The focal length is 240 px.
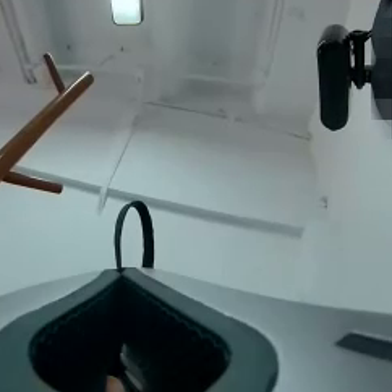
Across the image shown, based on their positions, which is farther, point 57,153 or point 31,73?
point 31,73

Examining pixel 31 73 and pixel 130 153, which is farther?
pixel 31 73

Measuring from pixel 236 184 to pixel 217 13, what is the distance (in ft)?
4.319

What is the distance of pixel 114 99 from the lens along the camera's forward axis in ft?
6.999

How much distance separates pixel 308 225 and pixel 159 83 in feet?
5.698

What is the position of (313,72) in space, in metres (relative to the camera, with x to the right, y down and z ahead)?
(0.944, -0.889, 1.753)

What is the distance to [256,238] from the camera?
155.5cm

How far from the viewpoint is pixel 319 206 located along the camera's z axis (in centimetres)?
172.8

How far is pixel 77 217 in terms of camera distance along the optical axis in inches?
54.98

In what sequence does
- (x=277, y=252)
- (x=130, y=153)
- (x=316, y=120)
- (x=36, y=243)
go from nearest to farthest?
(x=36, y=243)
(x=277, y=252)
(x=130, y=153)
(x=316, y=120)

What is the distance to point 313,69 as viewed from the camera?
173.5 cm

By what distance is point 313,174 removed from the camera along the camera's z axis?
188.3 centimetres

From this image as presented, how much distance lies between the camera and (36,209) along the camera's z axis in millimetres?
1360

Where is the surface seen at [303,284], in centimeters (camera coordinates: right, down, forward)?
(63.1, 50.7, 144.3)

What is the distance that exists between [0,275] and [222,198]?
1444mm

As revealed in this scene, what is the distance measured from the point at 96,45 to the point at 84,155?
3.964 ft

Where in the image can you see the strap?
[131,231]

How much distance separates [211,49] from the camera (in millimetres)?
1898
